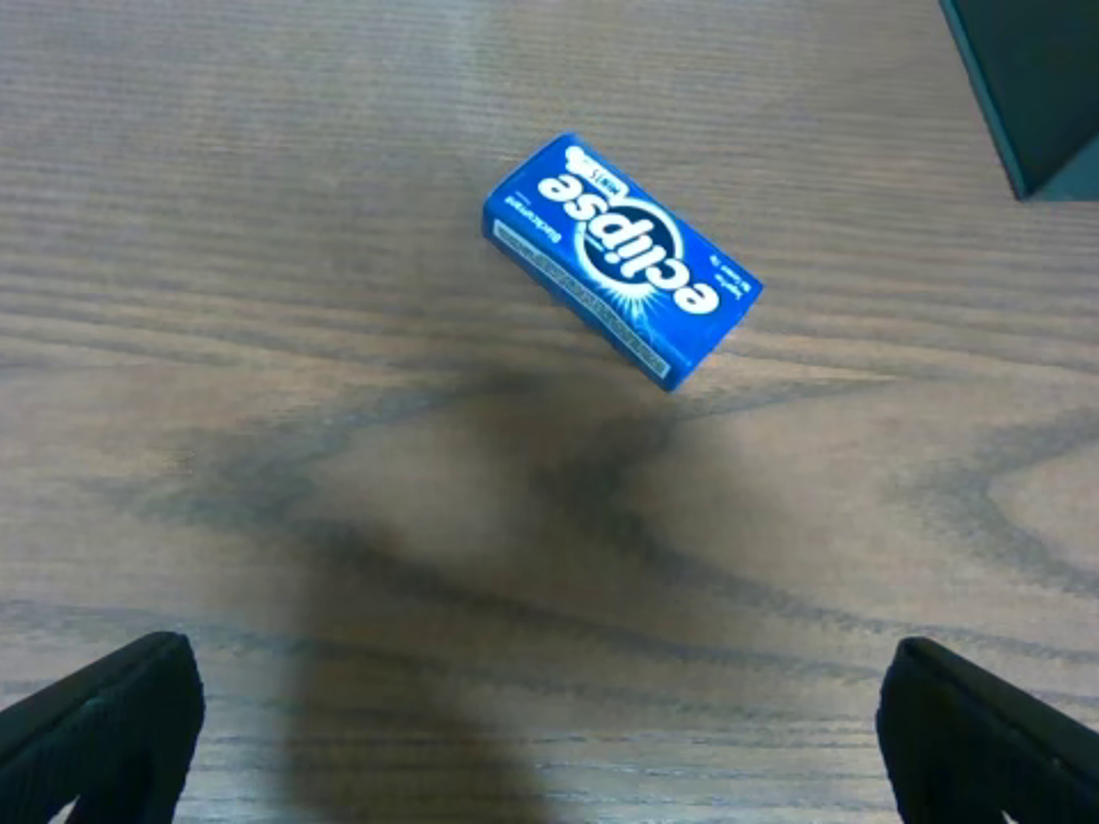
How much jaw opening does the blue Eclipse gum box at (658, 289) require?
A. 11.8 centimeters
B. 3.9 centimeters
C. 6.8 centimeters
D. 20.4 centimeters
B
